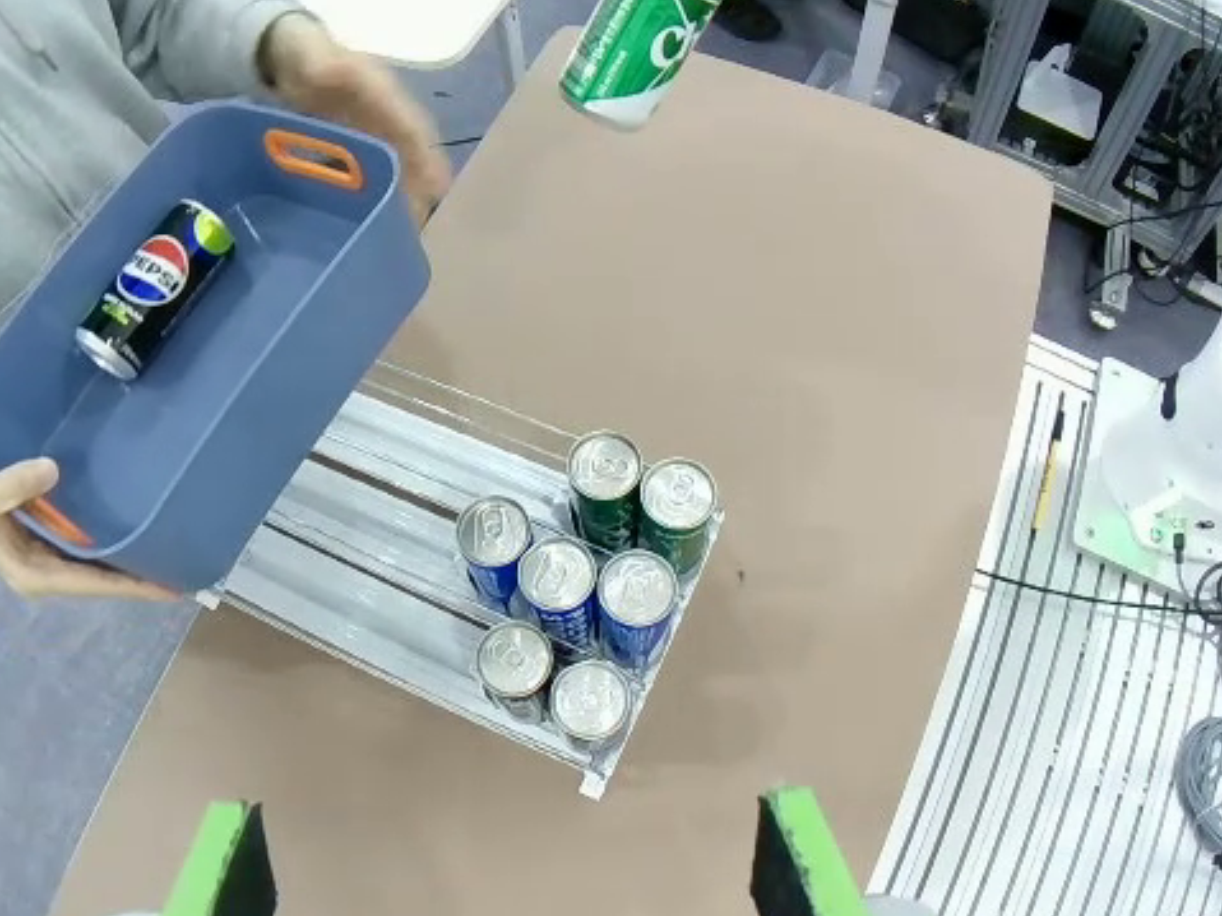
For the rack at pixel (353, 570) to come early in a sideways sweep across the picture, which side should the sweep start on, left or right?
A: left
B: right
A
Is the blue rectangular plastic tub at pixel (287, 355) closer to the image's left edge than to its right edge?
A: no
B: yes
B
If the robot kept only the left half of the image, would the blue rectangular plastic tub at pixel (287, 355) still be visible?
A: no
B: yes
B
